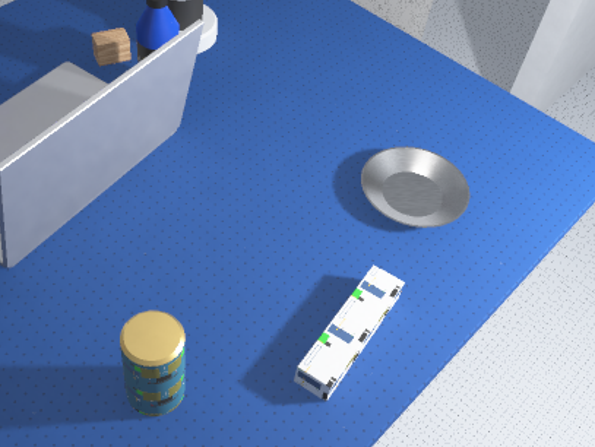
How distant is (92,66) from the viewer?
1193mm

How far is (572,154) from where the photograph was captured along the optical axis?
1189mm

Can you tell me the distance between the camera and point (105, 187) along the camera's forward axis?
102.6 centimetres

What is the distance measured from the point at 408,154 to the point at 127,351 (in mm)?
555

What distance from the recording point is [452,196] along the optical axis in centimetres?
108.6

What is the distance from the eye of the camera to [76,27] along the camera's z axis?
1.252 m

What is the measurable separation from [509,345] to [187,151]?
46.27 inches

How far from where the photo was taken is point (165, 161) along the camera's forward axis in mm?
1079

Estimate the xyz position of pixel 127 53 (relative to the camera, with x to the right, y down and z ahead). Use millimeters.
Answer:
(-273, -275, 1201)

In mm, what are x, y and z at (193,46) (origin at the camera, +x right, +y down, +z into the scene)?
(-135, -230, 970)

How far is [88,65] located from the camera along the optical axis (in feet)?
3.918

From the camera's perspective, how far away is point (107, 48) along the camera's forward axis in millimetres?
1176

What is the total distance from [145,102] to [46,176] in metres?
0.174

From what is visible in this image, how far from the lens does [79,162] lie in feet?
2.961

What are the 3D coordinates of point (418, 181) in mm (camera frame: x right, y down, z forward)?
(176, -61, 1106)
